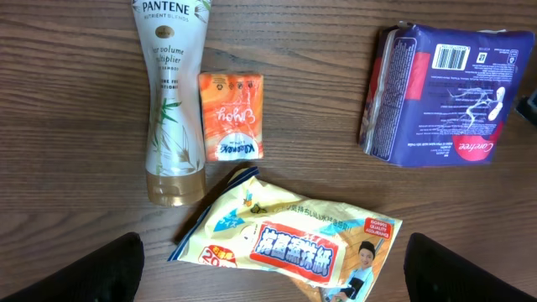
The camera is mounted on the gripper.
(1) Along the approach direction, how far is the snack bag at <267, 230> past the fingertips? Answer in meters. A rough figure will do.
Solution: 0.14 m
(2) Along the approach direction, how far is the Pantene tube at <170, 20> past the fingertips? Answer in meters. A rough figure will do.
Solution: 0.12 m
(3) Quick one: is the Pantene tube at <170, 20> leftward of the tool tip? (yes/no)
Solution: yes
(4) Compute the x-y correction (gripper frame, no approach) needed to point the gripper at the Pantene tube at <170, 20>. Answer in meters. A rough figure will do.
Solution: left by 0.06 m, then up by 0.07 m
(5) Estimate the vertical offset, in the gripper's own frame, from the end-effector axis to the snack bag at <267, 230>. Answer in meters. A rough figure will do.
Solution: down by 0.12 m
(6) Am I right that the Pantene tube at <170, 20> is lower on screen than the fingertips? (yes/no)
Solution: no
